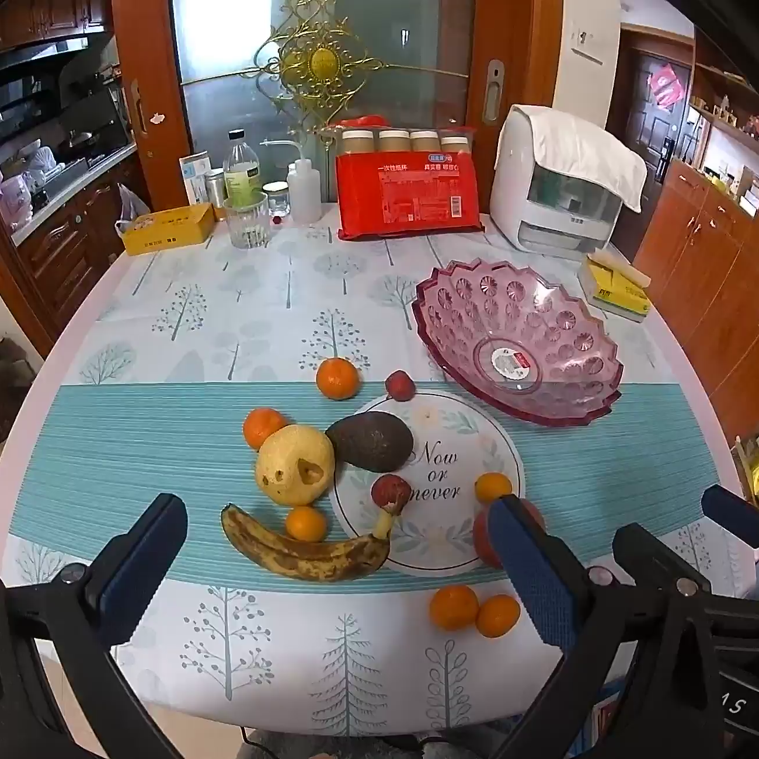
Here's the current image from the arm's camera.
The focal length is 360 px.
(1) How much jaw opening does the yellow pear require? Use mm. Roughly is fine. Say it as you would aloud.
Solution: sixty-six millimetres
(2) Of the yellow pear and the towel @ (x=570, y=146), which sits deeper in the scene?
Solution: the towel
